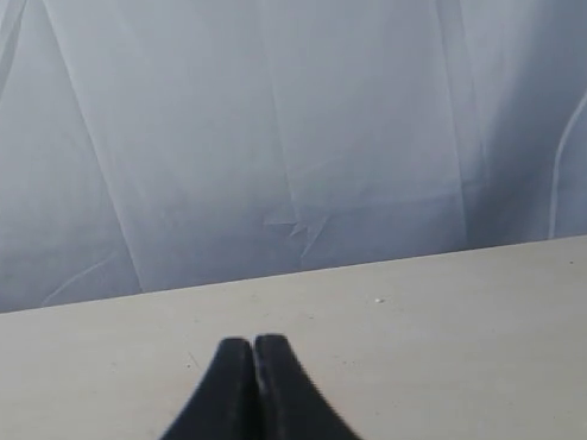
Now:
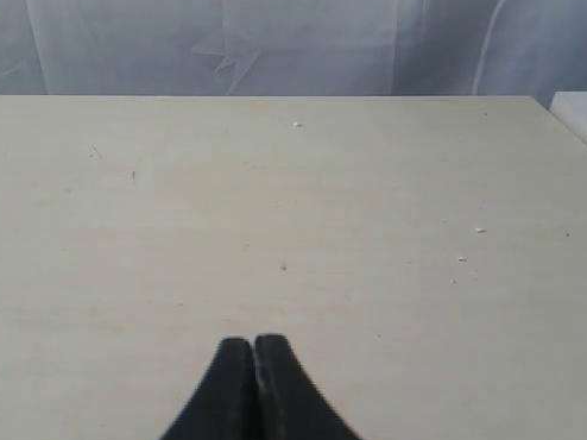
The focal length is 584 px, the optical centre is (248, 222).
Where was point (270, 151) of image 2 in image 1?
[358, 340]
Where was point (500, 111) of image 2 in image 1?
[586, 257]
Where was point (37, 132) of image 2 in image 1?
[137, 343]
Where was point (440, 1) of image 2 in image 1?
[500, 147]
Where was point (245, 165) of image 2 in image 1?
[336, 362]
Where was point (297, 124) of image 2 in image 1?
[379, 300]
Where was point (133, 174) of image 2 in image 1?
hidden
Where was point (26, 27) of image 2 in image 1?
[115, 225]
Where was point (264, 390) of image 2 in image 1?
on the gripper
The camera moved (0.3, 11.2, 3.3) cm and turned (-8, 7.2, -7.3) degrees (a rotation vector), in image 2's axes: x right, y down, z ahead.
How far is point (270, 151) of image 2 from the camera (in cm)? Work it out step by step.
Same point in image 1: (358, 340)
Lens distortion: small
Corrected for the turn = (358, 340) rotated by (8, -7.2, 7.3) degrees = (272, 264)
Disparity in y = 264 - 151 = 113 px
Pixels from centre = 264 - 222 = 42 px
Depth = (focal length * move down - pixels from centre * move ahead) / disparity = (584 * 11.2 - 42 * 3.3) / 113 = (6540.8 - 138.6) / 113 = 6402.2 / 113 = 56.7 cm
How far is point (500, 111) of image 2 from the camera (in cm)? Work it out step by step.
Same point in image 1: (586, 257)
Lens distortion: small
Corrected for the turn = (586, 257) rotated by (8, -7.2, 7.3) degrees = (492, 211)
Disparity in y = 211 - 111 = 100 px
Pixels from centre = 211 - 222 = -11 px
Depth = (focal length * move down - pixels from centre * move ahead) / disparity = (584 * 11.2 - (-11) * 3.3) / 100 = (6540.8 - (-36.3)) / 100 = 6577.1 / 100 = 65.8 cm
